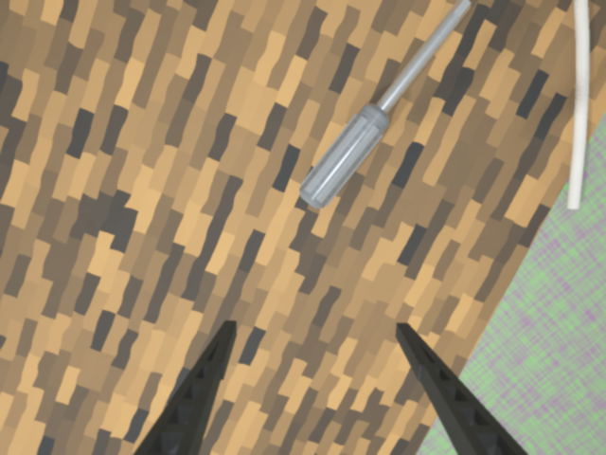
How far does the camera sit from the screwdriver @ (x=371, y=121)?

around 21.1 cm

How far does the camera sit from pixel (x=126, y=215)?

around 23.3 cm

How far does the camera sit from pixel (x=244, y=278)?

around 24.4 cm

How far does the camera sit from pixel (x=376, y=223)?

around 24.1 cm

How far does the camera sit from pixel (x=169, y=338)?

around 24.9 cm

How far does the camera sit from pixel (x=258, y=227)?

around 23.8 cm

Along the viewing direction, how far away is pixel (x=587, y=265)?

around 25.3 cm

